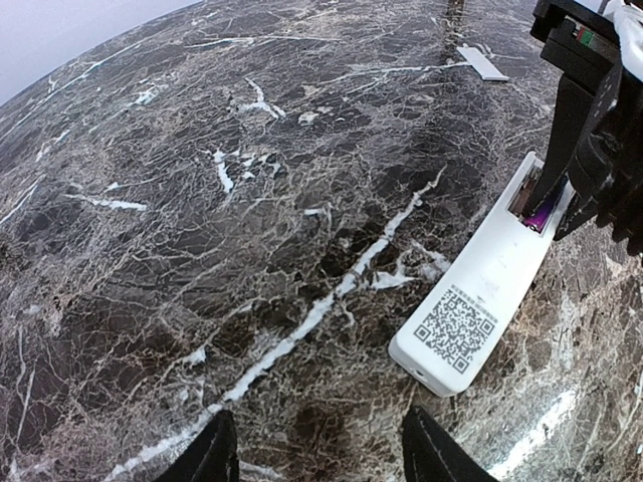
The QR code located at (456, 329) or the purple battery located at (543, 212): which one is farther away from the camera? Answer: The purple battery lies farther out.
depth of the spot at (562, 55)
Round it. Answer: Its depth is about 4 inches.
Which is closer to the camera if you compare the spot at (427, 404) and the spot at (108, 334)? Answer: The nearer one is the spot at (427, 404).
